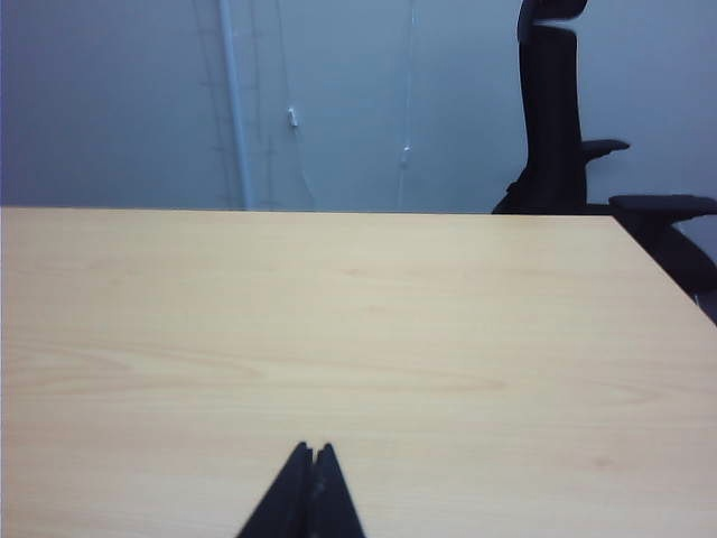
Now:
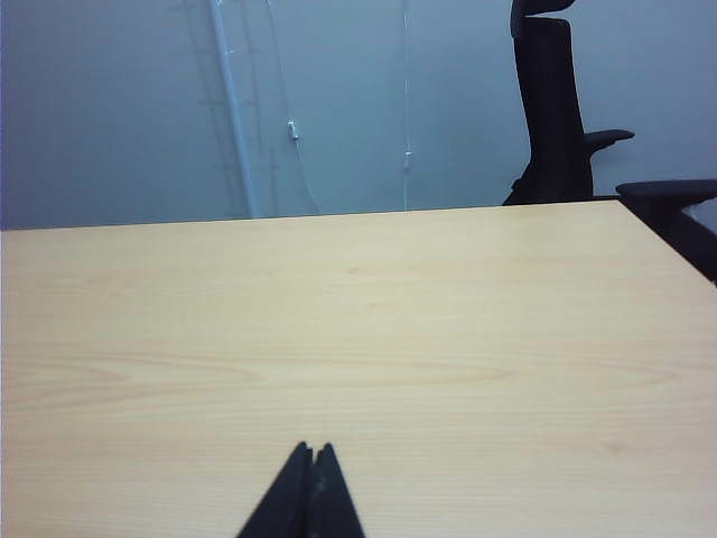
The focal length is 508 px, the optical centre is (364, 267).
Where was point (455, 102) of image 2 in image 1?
[456, 101]
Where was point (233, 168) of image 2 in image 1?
[230, 152]
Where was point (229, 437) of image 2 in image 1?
[230, 433]
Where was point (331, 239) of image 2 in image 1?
[331, 237]
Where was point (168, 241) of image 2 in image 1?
[168, 229]
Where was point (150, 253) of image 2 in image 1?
[150, 240]
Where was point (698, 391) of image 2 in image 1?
[680, 413]
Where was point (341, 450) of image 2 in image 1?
[340, 450]
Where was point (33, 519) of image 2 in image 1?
[38, 505]
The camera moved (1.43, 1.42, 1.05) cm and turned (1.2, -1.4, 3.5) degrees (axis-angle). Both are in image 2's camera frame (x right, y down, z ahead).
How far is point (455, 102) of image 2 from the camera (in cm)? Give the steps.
Match in image 1: (456, 101)
Lens distortion: small
Corrected for the turn = (456, 101) rotated by (-1.2, 1.4, -3.5) degrees = (458, 106)
Parallax in y = 106 − 102 = 4 px, too small to triangulate
Estimated depth ≈ 184.1 cm
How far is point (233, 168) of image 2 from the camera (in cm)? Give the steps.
Match in image 1: (230, 152)
Lens distortion: small
Corrected for the turn = (230, 152) rotated by (-1.2, 1.4, -3.5) degrees = (237, 172)
Parallax in x = 237 − 233 = 4 px, too small to triangulate
Estimated depth ≈ 192.6 cm
